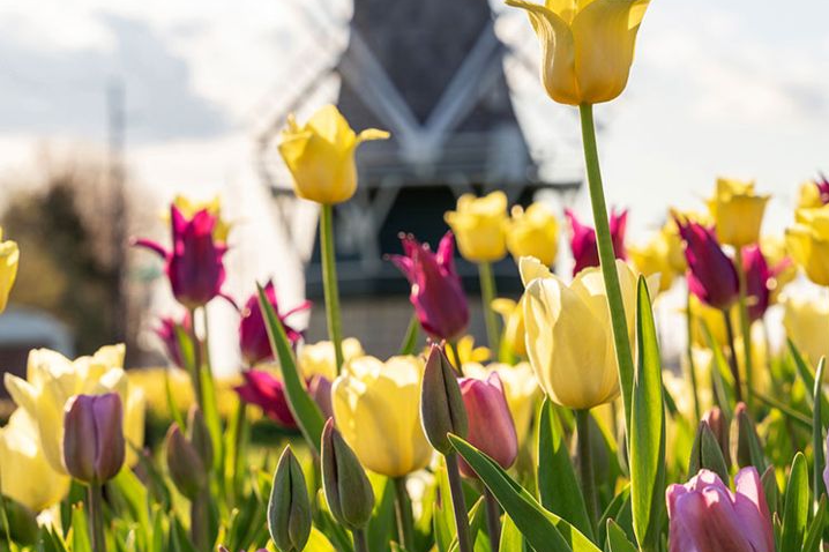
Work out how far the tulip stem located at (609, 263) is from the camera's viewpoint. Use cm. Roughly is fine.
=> 100 centimeters
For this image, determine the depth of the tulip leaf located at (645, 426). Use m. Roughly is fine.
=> 1.00 meters
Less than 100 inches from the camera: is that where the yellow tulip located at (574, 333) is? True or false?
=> True
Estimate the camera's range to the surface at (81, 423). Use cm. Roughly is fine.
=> 131 centimeters
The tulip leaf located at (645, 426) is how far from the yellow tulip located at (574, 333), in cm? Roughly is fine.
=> 13 centimeters
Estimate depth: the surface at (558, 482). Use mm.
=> 1133 millimeters
